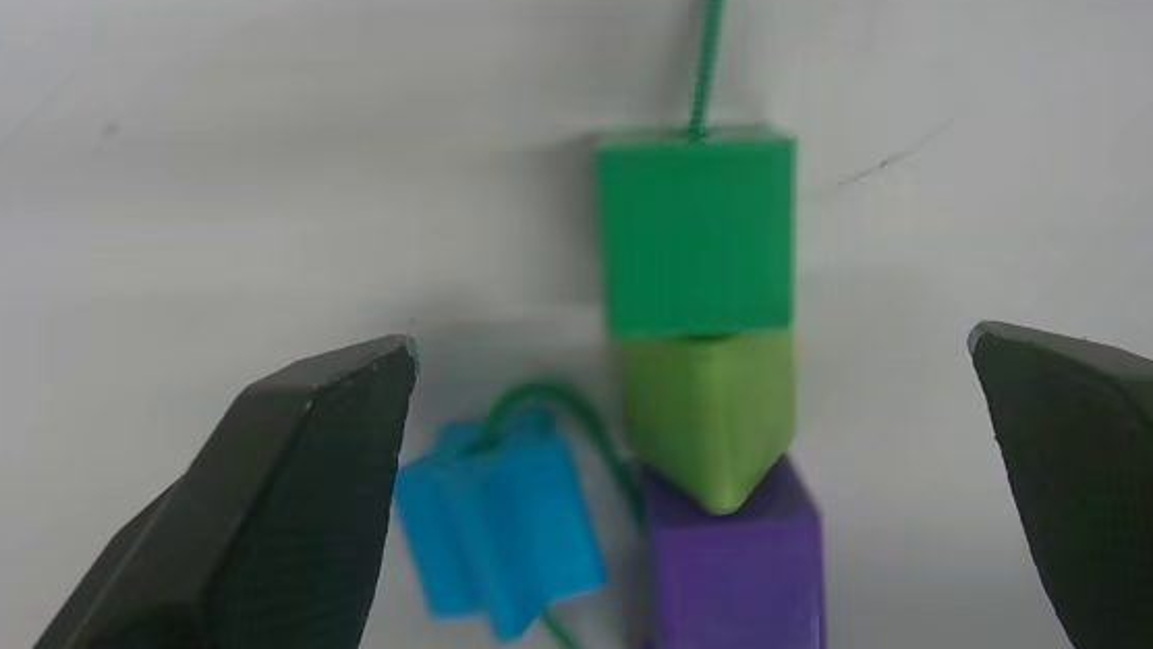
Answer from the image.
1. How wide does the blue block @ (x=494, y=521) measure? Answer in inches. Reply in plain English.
The blue block @ (x=494, y=521) is approximately 1.2 inches in width.
